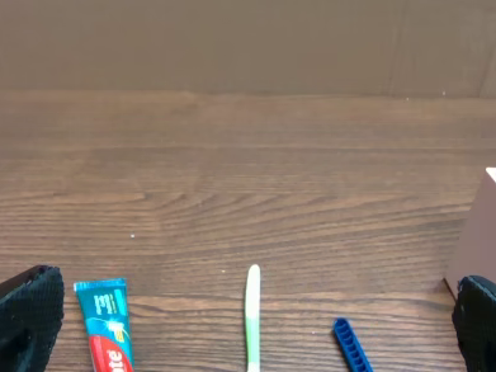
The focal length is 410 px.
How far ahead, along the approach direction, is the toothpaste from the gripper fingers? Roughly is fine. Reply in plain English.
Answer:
Looks like 0.13 m.
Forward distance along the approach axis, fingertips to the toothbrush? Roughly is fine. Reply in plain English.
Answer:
The toothbrush: 0.16 m.
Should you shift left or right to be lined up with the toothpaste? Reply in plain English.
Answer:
Going by the photo, left.
